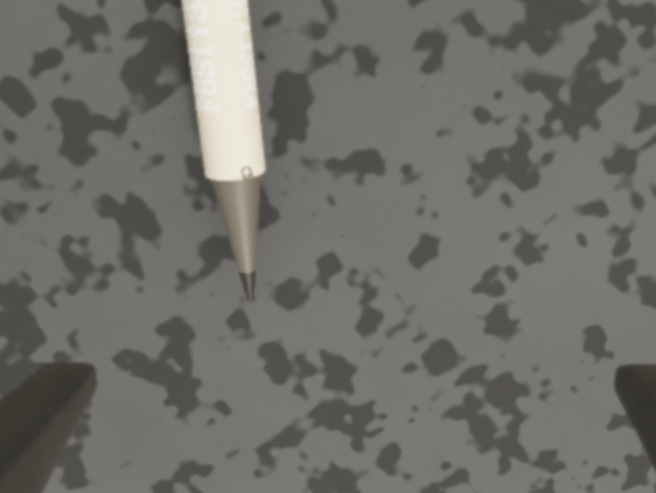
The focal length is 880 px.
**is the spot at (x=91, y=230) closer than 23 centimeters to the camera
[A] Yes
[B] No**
A

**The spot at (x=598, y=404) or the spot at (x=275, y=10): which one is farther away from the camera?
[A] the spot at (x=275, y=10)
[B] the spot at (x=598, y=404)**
B

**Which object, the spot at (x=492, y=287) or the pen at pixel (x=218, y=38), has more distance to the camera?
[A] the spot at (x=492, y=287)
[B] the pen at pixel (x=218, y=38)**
A

